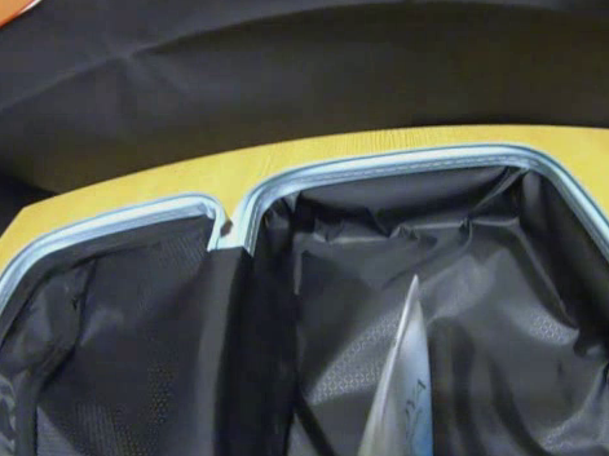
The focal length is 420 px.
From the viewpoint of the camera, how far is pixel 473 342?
0.207m

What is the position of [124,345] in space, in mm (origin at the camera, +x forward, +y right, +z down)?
(225, -113, 73)

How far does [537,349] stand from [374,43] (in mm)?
347

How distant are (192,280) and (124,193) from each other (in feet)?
0.930

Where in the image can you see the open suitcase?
(472, 169)

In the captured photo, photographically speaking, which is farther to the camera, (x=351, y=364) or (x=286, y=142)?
(x=286, y=142)

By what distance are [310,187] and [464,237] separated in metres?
0.115

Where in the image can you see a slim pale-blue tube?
(398, 454)

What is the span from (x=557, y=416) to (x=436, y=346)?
82 millimetres

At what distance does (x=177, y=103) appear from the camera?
0.430m

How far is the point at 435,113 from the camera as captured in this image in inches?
16.79

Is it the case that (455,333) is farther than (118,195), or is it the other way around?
(118,195)

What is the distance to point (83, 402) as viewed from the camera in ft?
0.645

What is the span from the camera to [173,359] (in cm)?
20.6

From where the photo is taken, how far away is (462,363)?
198mm

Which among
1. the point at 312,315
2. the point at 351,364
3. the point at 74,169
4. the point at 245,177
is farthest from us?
the point at 74,169

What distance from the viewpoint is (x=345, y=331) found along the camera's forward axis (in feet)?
0.748

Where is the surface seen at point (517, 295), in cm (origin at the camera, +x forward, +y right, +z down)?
(22.5, 13.1, 4.4)

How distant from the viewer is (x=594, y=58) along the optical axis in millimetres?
335
